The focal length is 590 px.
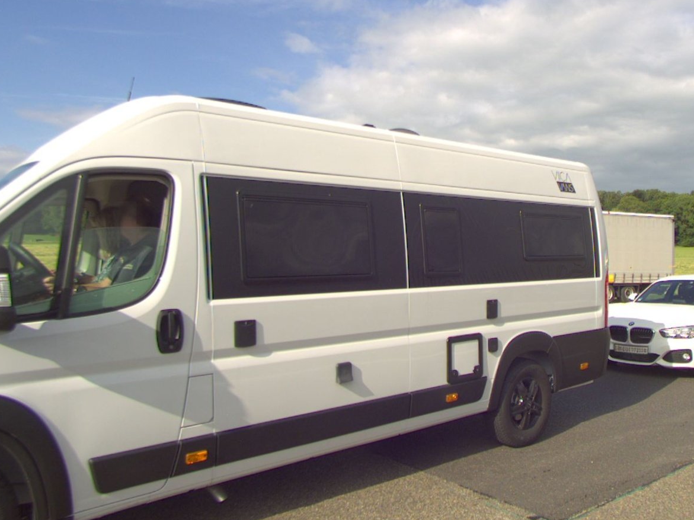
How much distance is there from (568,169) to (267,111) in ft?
10.1

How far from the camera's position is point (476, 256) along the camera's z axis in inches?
174

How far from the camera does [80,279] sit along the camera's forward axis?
335 cm

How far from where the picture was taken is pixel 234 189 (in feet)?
11.0

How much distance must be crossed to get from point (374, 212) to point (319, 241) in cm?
59

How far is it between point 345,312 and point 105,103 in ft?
5.74

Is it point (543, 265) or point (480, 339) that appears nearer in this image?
point (480, 339)

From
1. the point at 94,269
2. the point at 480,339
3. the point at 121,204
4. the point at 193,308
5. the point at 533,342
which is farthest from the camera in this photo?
the point at 533,342

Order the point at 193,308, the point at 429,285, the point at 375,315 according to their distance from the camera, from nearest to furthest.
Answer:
the point at 193,308, the point at 375,315, the point at 429,285

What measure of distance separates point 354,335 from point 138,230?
1421 mm

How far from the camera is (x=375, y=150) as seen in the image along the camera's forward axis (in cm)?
406

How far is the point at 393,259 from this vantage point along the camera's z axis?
3.97 metres

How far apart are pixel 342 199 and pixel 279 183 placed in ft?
1.50

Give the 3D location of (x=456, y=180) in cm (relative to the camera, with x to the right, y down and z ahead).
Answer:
(85, -59, 447)

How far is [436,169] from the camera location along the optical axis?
4.34 metres

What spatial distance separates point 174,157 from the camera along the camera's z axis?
10.7 feet

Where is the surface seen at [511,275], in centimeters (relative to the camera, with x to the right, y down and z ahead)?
(134, 12, 470)

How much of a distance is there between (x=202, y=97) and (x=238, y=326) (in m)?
1.25

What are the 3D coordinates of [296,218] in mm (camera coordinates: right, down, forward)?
(-296, -238, 3584)

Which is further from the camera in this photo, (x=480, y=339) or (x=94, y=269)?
(x=480, y=339)

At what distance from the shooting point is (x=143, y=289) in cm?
311

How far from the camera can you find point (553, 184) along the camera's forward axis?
5.20m
